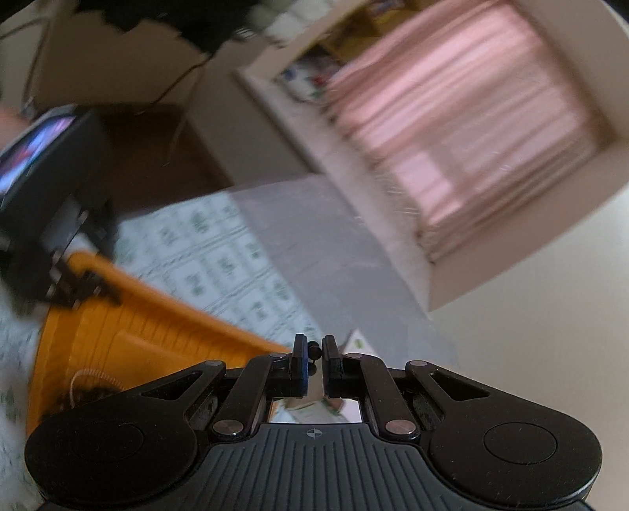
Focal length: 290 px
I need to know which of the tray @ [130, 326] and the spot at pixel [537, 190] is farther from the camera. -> The spot at pixel [537, 190].
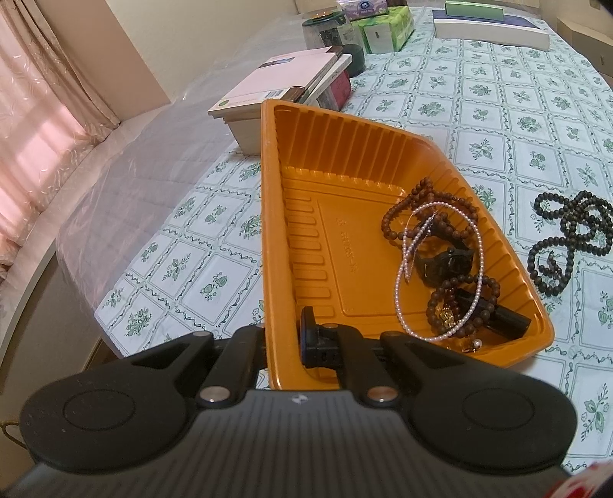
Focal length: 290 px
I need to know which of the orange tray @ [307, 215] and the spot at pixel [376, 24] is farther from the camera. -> The spot at pixel [376, 24].
